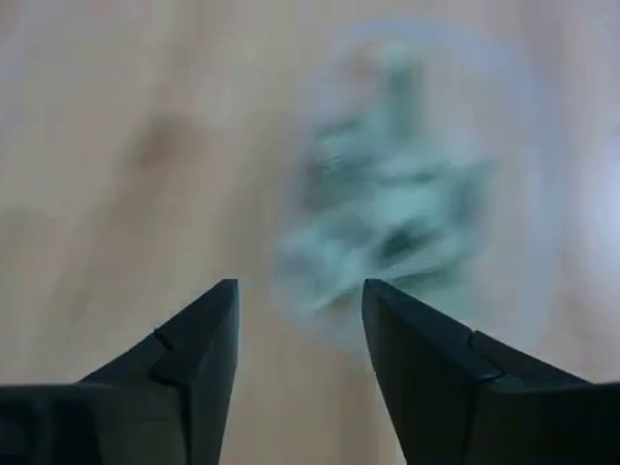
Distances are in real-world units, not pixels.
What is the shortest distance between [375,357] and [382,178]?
12.5cm

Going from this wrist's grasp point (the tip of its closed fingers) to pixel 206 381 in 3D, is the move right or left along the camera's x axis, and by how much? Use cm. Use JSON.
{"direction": "left", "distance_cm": 1.7}

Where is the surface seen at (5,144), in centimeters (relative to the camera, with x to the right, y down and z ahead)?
(-14.4, -4.2, 18.5)

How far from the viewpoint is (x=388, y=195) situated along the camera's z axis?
0.21 m

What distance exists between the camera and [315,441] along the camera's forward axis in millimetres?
164

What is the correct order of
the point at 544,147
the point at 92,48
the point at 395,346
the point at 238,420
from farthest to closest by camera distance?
the point at 544,147 → the point at 92,48 → the point at 238,420 → the point at 395,346

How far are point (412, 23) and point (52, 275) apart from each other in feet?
0.79

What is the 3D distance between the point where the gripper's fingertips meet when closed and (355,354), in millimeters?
78

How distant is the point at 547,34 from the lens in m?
0.28

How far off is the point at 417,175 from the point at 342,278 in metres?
0.07

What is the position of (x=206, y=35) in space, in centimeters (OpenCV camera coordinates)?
(-5.8, -11.0, 23.0)

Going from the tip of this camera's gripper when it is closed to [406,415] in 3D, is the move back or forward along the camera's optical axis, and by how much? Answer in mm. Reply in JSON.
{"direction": "back", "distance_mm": 25}

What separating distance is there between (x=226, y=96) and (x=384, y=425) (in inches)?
6.73

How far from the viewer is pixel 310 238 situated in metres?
0.19

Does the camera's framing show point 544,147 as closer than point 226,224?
No

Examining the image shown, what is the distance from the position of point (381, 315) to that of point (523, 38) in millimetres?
252

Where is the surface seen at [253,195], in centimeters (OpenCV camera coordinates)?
(-2.7, -1.7, 19.8)

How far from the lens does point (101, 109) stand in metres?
0.20

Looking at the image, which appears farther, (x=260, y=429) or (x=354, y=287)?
(x=354, y=287)

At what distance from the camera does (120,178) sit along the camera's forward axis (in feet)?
0.62

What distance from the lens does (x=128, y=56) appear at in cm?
21.6

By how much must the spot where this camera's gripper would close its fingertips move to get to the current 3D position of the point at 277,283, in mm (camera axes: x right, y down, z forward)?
(-15, 4, 74)

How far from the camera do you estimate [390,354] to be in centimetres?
9.0

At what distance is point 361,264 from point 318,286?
0.90 inches

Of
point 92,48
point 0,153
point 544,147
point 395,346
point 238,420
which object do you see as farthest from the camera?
point 544,147

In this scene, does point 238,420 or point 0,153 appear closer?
point 238,420

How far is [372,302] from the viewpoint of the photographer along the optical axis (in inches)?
3.97
